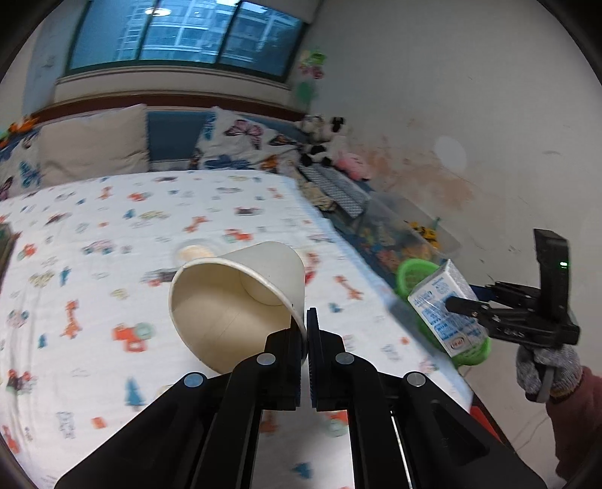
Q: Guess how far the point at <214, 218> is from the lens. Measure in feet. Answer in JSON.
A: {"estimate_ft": 1.2}
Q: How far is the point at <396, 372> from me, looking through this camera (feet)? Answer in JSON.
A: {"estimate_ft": 0.8}
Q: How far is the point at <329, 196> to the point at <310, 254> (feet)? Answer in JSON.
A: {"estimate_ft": 3.0}
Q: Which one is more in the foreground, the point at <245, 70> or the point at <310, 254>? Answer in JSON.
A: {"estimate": "point at <310, 254>"}
